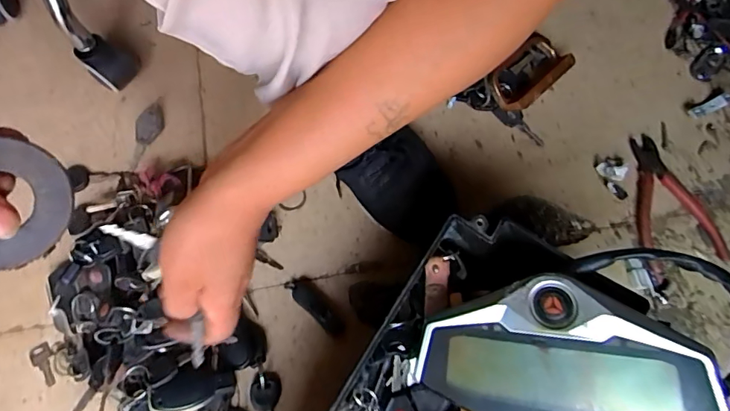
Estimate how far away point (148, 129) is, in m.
0.528
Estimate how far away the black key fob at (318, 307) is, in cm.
47.2
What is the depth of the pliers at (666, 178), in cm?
50.6
